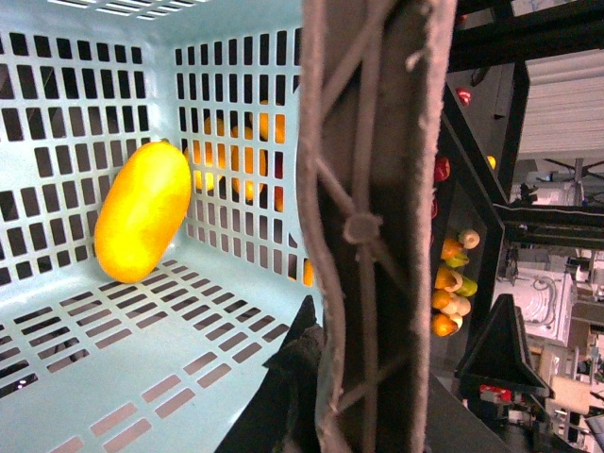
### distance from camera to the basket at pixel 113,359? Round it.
Around 26cm.

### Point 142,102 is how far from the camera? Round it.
Around 32cm.

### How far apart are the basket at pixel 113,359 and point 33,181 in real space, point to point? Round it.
Around 14cm.

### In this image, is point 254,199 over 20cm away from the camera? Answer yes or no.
Yes.

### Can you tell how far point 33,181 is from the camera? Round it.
Around 27cm.

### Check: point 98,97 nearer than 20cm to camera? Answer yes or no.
No.

